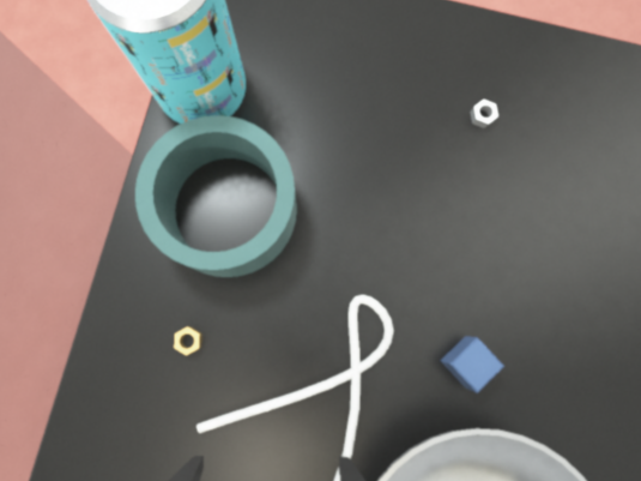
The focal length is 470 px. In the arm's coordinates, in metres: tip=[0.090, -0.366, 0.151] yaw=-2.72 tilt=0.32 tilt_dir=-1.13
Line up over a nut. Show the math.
Nut: at (180, 342)
Going straight down, the gripper lands at: (292, 383)
Error right in the picture ≈ -0.075 m
Error up in the picture ≈ 0.027 m
Picture right, in the arm's axes = (cos(yaw), sin(yaw)) = (cos(-2.72), sin(-2.72)) = (-0.912, -0.409)
Picture up, in the arm's axes = (-sin(yaw), cos(yaw)) = (0.409, -0.912)
Move = error right · picture right + error up · picture up = -0.075 · (-0.912, -0.409) + 0.027 · (0.409, -0.912) = (0.079, 0.006) m
New position = tip + move = (0.090, -0.366) + (0.079, 0.006) = (0.169, -0.360) m
Length of the move = √(0.079² + 0.006²) = 0.079 m
Already lined up (within 0.02 m)? 0.079 ≥ 0.02, so no
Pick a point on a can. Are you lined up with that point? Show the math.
Can: at (167, 16)
Going straight down, the gripper lands at: (292, 383)
Error right in the picture ≈ -0.058 m
Error up in the picture ≈ 0.186 m
Picture right, in the arm's axes = (cos(yaw), sin(yaw)) = (cos(-2.72), sin(-2.72)) = (-0.912, -0.409)
Picture up, in the arm's axes = (-sin(yaw), cos(yaw)) = (0.409, -0.912)
Move = error right · picture right + error up · picture up = -0.058 · (-0.912, -0.409) + 0.186 · (0.409, -0.912) = (0.129, -0.146) m
New position = tip + move = (0.090, -0.366) + (0.129, -0.146) = (0.219, -0.512) m
Length of the move = √(0.129² + (-0.146)²) = 0.195 m
Lined up (within 0.02 m)? 0.195 ≥ 0.02, so no
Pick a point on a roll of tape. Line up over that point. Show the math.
Roll of tape: at (191, 156)
Going straight down, the gripper lands at: (292, 383)
Error right in the picture ≈ -0.070 m
Error up in the picture ≈ 0.151 m
Picture right, in the arm's axes = (cos(yaw), sin(yaw)) = (cos(-2.72), sin(-2.72)) = (-0.912, -0.409)
Picture up, in the arm's axes = (-sin(yaw), cos(yaw)) = (0.409, -0.912)
Move = error right · picture right + error up · picture up = -0.070 · (-0.912, -0.409) + 0.151 · (0.409, -0.912) = (0.126, -0.109) m
New position = tip + move = (0.090, -0.366) + (0.126, -0.109) = (0.216, -0.475) m
Length of the move = √(0.126² + (-0.109)²) = 0.167 m
Already lined up (within 0.02 m)? 0.167 ≥ 0.02, so no
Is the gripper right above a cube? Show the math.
Cube: at (472, 364)
Going straight down, the gripper lands at: (292, 383)
Error right in the picture ≈ 0.114 m
Error up in the picture ≈ 0.016 m
Picture right, in the arm's axes = (cos(yaw), sin(yaw)) = (cos(-2.72), sin(-2.72)) = (-0.912, -0.409)
Picture up, in the arm's axes = (-sin(yaw), cos(yaw)) = (0.409, -0.912)
Move = error right · picture right + error up · picture up = 0.114 · (-0.912, -0.409) + 0.016 · (0.409, -0.912) = (-0.097, -0.061) m
New position = tip + move = (0.090, -0.366) + (-0.097, -0.061) = (-0.007, -0.427) m
Length of the move = √((-0.097)² + (-0.061)²) = 0.115 m
Lined up (within 0.02 m)? 0.115 ≥ 0.02, so no
